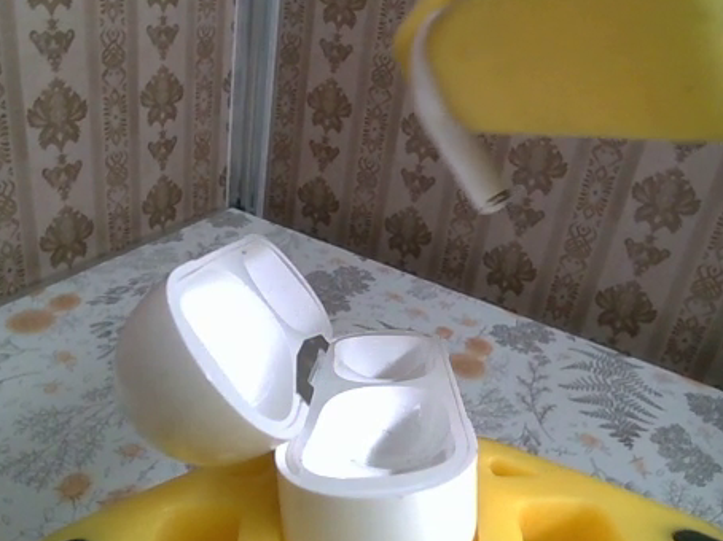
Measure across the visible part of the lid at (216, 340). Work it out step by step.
True span: about 2.1 cm
Opposite edges: (180, 268), (270, 449)
Span in pixels = sqrt((270 - 180)^2 + (449 - 268)^2) = 202 px
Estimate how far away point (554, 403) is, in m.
0.572
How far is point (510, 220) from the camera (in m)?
0.747
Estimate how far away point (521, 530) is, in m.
0.067
